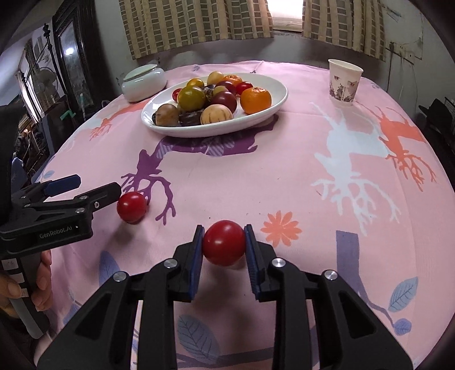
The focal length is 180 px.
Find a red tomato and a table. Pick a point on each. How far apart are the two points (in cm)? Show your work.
Red tomato: pixel (224, 242), depth ≈ 10.2 cm
Table: pixel (284, 176), depth ≈ 17.2 cm
Offset across the image ≈ 7.5 cm
Depth offset = 17.2 - 10.2 = 7.0 cm
Distance = √(offset across the image² + depth offset²) = √(7.5² + 7.0²) = 10.3 cm
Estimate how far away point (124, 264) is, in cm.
13.2
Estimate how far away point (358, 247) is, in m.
0.111
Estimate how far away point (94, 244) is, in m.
0.147
